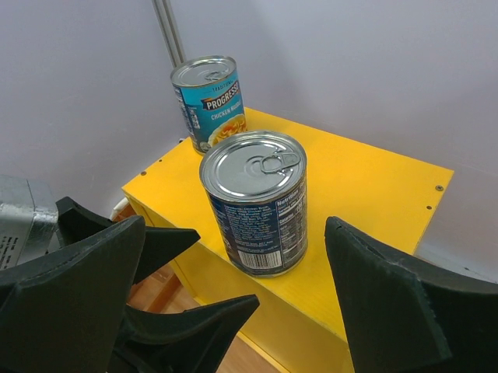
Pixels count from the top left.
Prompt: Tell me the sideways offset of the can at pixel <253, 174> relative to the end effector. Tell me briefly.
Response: For the can at pixel <253, 174>: 1.1 cm right.

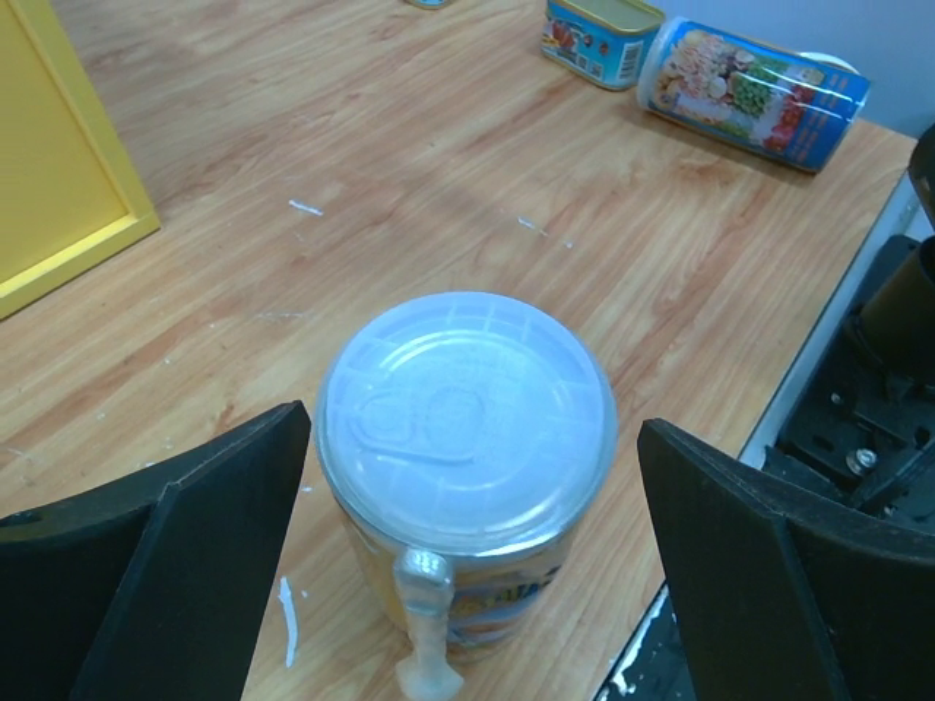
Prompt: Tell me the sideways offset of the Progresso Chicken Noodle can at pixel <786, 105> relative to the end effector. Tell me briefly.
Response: For the Progresso Chicken Noodle can at pixel <786, 105>: 20.3 cm right.

